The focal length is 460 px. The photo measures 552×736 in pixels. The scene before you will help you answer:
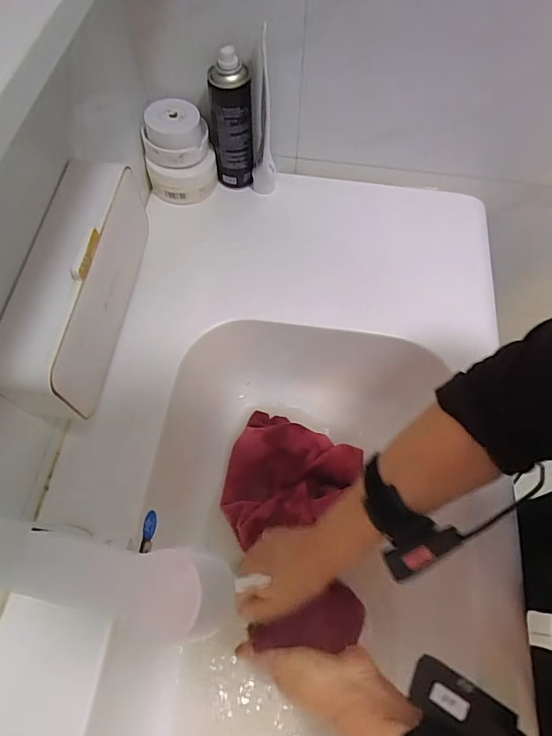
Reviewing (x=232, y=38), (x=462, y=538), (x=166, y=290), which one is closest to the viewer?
(x=462, y=538)

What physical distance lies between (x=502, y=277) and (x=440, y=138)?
0.236 meters

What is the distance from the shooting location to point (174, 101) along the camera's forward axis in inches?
23.63

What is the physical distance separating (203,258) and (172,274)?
5.0 centimetres

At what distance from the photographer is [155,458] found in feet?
1.817

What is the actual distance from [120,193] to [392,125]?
0.403 meters

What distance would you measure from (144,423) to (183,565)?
14.06 inches

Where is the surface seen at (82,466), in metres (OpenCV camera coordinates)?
(-0.212, 0.108, 0.501)

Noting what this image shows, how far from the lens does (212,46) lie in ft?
1.771

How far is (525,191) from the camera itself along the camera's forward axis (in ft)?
2.197

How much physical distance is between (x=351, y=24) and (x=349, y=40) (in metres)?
0.024

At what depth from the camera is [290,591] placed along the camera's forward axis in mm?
431

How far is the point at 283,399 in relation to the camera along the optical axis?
2.106 feet

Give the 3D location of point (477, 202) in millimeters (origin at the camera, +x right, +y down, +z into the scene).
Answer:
(299, -246, 678)

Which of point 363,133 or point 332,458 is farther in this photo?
point 363,133

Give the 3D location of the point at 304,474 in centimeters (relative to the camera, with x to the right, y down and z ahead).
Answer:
(3.6, 13.7, 58.7)

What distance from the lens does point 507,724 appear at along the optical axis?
31.9 centimetres

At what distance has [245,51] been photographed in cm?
54.0

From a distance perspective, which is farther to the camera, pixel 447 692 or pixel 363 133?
pixel 363 133

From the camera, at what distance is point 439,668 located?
34.7cm

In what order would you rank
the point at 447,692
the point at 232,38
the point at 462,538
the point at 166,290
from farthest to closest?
the point at 166,290
the point at 232,38
the point at 462,538
the point at 447,692

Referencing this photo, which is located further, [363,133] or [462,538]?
[363,133]

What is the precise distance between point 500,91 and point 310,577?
0.653 m
